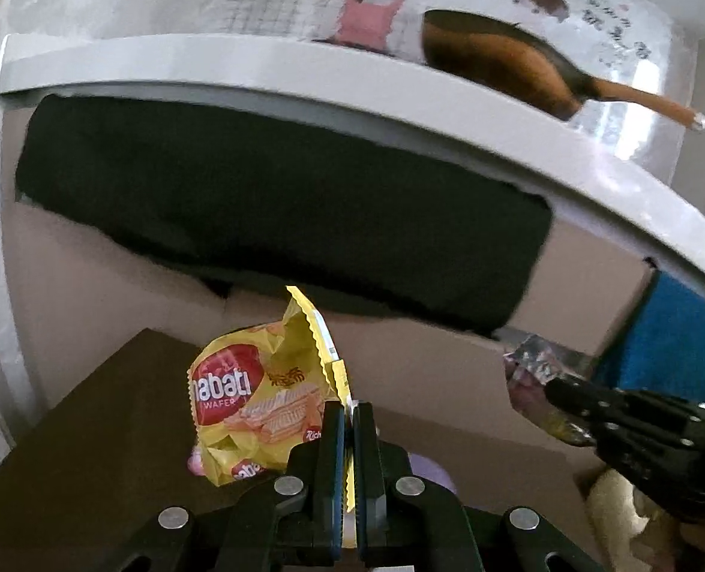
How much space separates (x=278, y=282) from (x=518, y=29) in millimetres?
466

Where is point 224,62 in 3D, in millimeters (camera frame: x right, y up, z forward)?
(-117, 213, 285)

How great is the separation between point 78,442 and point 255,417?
23.0 centimetres

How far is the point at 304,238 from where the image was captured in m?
0.34

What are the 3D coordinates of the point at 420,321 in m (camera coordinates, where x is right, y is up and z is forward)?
(0.071, -0.036, 0.379)

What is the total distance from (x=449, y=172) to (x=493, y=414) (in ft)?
0.93

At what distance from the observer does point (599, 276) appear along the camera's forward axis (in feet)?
1.07

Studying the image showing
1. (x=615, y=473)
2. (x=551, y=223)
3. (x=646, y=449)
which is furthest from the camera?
(x=615, y=473)

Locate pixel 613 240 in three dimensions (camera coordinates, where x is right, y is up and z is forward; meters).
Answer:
(0.282, 0.055, 0.325)

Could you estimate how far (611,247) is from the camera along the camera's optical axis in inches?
12.34

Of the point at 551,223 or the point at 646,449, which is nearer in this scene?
the point at 646,449

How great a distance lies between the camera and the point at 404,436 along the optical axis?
14.94 inches

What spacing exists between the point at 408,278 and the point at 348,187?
10.0cm

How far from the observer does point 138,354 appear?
0.36 meters

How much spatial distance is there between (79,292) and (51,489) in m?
0.34

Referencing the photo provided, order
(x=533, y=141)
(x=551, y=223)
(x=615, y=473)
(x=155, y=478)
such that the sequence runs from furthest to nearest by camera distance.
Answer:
1. (x=615, y=473)
2. (x=551, y=223)
3. (x=533, y=141)
4. (x=155, y=478)

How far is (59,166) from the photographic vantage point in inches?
13.07

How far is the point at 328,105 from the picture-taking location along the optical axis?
12.72 inches

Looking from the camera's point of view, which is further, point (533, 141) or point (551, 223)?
point (551, 223)

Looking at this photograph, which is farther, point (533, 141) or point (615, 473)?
point (615, 473)

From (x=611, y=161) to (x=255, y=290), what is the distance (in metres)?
0.37

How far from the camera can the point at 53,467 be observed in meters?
0.20

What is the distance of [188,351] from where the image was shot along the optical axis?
1.313 feet
